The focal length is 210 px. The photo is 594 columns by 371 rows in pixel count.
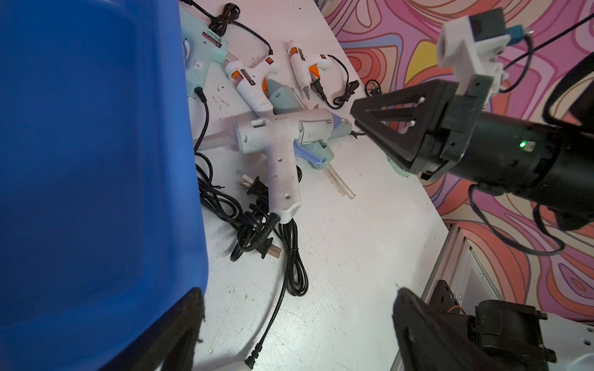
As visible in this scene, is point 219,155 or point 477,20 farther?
point 219,155

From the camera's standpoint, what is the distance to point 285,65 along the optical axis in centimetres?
42.1

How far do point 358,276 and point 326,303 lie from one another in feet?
0.248

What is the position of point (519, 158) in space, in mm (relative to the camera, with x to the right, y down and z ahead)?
(177, -17, 165)

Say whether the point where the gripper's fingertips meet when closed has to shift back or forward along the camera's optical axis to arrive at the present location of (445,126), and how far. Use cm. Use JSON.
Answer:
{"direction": "forward", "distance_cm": 7.0}

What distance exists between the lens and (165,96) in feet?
0.469

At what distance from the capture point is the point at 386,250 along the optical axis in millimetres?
395

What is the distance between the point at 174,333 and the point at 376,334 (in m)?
0.342

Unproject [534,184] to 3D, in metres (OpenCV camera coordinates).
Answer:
(0.190, 0.002, 0.166)

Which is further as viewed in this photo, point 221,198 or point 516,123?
point 221,198

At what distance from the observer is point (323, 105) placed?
1.455 ft

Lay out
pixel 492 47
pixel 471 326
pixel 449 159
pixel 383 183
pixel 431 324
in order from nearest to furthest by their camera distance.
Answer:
pixel 431 324 → pixel 449 159 → pixel 492 47 → pixel 471 326 → pixel 383 183

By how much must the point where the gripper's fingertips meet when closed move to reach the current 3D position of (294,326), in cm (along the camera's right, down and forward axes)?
(-0.5, 11.8, 16.3)

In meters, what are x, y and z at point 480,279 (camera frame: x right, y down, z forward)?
(0.478, 0.241, 0.543)

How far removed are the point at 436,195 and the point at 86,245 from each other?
28.56 inches

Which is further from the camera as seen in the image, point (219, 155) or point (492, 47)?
point (219, 155)

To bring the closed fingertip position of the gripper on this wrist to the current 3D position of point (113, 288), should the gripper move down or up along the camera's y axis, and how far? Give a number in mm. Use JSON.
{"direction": "down", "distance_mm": 36}

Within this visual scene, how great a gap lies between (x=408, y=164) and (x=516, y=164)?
0.254 feet

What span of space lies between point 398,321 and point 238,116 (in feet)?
1.010

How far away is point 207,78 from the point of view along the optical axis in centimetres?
31.6

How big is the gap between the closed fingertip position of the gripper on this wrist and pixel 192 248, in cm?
6.9

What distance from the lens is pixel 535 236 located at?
1.576 ft

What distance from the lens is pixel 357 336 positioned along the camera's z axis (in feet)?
0.987

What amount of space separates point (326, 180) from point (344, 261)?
131 millimetres

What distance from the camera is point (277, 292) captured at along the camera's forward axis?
26.1cm

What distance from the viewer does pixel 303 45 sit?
1.580ft

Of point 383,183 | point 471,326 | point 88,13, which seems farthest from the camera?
point 383,183
